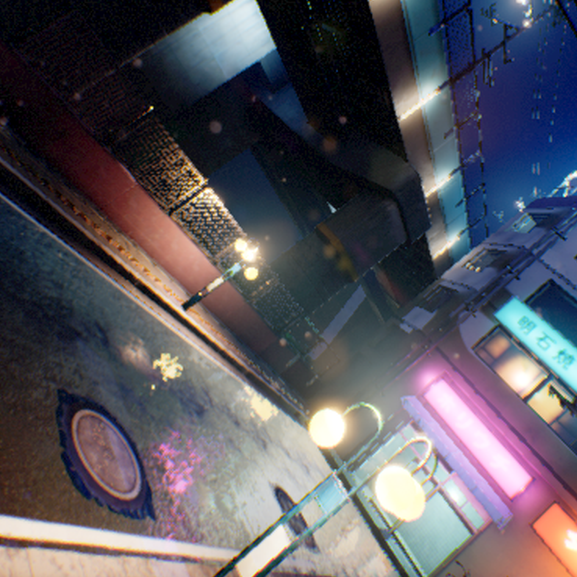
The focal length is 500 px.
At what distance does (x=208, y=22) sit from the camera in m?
20.5

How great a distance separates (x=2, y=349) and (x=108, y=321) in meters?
3.05

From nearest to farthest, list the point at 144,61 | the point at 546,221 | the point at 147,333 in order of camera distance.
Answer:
the point at 147,333 < the point at 144,61 < the point at 546,221

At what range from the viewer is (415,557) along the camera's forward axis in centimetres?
2111

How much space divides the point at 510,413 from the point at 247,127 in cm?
1966

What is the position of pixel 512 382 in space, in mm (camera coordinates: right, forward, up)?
(8984, 20145, -3590)

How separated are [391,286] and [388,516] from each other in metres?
14.8

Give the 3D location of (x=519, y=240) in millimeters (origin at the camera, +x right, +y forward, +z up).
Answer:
(10833, 22418, 2329)

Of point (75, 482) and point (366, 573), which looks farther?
point (366, 573)

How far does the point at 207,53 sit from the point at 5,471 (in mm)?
21047

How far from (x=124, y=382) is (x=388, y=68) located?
13.4 meters

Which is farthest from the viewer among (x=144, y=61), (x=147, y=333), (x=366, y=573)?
(x=144, y=61)

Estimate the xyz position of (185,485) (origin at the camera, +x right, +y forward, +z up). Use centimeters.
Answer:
(-124, 691, -237)

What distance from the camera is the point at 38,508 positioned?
14.1 ft

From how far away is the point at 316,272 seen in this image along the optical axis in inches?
801

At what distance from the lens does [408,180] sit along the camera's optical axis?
1943cm

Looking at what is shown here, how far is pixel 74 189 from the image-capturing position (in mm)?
10591

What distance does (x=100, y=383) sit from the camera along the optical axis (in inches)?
259

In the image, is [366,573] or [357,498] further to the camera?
[357,498]

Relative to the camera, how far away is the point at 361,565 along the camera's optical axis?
1294 cm

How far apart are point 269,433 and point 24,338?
28.1ft

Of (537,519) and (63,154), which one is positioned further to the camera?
(537,519)

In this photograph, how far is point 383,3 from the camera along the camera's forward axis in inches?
548
